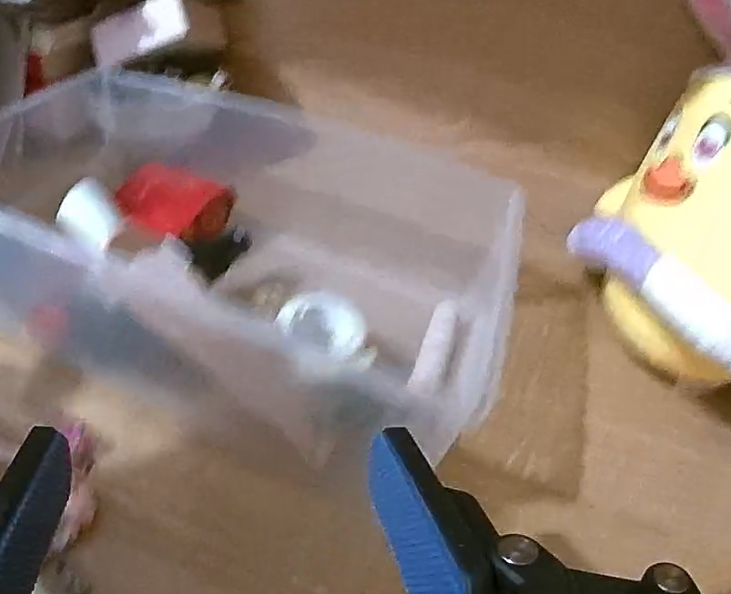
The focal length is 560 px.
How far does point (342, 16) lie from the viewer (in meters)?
0.362

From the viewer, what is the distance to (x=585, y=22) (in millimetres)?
324

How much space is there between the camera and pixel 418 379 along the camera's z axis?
24.2cm

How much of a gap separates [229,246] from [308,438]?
115 mm

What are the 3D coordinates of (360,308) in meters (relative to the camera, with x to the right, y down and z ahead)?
(-0.002, 0.006, 0.293)

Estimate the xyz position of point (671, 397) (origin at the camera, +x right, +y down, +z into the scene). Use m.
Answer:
(0.184, 0.056, 0.292)

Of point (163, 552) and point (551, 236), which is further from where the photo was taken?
point (551, 236)

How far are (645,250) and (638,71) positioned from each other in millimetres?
162

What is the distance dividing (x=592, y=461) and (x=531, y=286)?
12.8 cm

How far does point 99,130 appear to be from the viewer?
0.313 metres

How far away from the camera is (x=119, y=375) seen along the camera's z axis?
205mm

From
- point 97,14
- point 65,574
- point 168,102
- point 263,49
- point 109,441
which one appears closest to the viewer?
point 65,574

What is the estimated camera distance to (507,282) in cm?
20.2

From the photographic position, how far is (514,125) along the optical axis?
0.379 metres

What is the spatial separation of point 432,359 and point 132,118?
229mm

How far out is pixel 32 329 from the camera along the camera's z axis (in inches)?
8.30

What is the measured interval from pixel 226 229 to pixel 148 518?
0.611 feet

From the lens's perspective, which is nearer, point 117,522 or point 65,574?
point 65,574

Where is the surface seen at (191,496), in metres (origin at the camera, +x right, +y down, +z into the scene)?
(-0.061, 0.074, 0.189)

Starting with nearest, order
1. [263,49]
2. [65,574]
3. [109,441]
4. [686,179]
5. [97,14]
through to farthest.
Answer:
[65,574] < [109,441] < [686,179] < [97,14] < [263,49]

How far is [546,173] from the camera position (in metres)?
0.391

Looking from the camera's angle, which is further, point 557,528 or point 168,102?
point 168,102

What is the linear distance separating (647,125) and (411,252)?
0.206m
